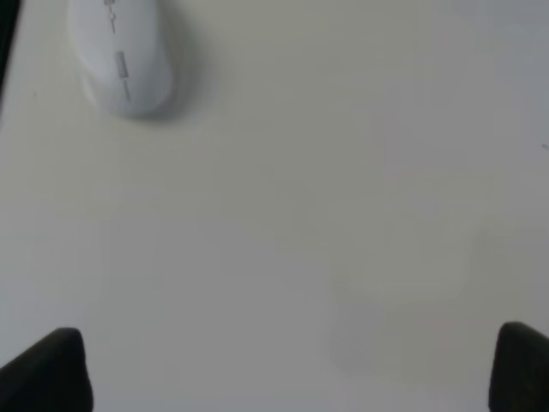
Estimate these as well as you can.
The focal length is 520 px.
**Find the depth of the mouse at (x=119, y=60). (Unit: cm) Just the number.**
35.1

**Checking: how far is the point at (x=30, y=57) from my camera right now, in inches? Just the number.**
14.6

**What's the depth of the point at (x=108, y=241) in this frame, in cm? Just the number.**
35.8

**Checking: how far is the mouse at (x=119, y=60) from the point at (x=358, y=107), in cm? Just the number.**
17.4

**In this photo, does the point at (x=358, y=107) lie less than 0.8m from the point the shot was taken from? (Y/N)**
Y

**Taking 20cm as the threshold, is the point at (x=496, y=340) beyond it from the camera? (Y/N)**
N

